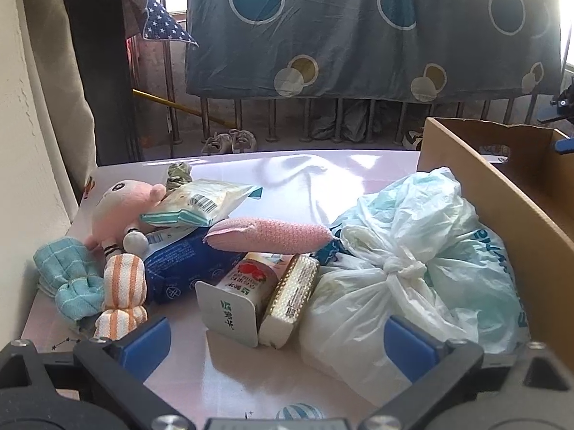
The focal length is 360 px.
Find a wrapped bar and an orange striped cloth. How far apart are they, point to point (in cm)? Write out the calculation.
Wrapped bar: at (291, 298), depth ≈ 29.7 cm
Orange striped cloth: at (122, 293), depth ≈ 30.2 cm
Difference across the image ≈ 15.2 cm
Depth difference = 30.2 − 29.7 = 0.5 cm
Distance = √(difference across the image² + depth difference²) = √(15.2² + 0.5²) = 15.2 cm
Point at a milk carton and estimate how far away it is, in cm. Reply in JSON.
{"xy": [240, 293], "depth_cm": 30.9}
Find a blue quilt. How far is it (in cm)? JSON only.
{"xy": [371, 3], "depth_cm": 116.8}
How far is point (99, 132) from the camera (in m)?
0.68
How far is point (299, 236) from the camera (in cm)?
33.1
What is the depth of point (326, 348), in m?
0.27
